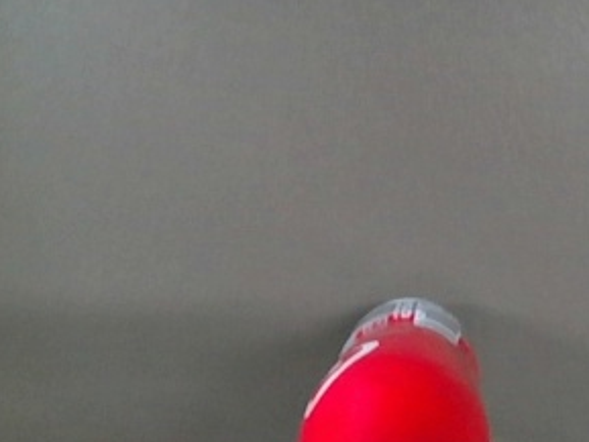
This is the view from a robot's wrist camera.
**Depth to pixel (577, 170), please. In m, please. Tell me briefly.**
The photo places pixel (577, 170) at a depth of 0.316 m.

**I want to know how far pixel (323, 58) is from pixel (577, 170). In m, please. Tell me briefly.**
The straight-line distance between pixel (323, 58) and pixel (577, 170) is 0.116 m.

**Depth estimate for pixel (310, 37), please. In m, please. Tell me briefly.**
Pixel (310, 37) sits 0.329 m from the camera.

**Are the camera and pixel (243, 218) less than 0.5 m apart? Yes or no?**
Yes

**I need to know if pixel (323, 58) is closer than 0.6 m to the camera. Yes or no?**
Yes

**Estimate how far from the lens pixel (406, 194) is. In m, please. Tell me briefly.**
The range from the camera to pixel (406, 194) is 0.328 m.

